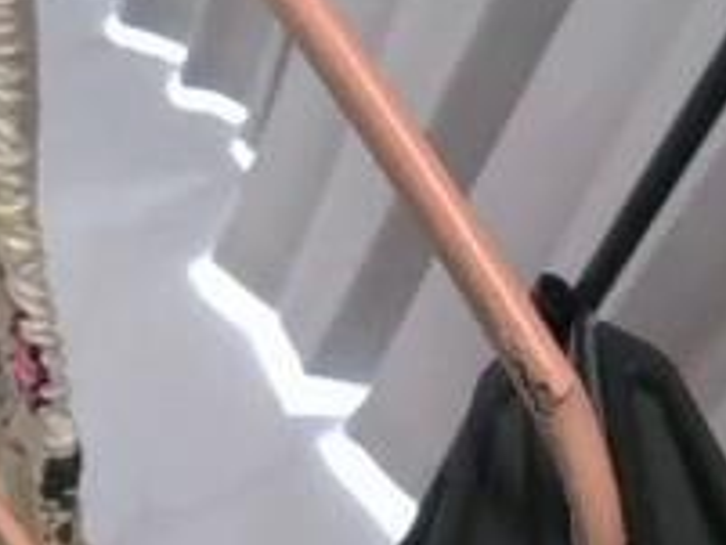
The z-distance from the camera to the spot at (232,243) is 1.72 metres.
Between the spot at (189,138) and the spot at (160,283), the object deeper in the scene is the spot at (189,138).
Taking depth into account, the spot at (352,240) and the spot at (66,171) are 0.53 metres apart.
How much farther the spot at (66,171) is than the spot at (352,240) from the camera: 0.29 metres.
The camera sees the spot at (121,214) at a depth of 1.78 metres.
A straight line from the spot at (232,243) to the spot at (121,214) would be 0.18 metres long.
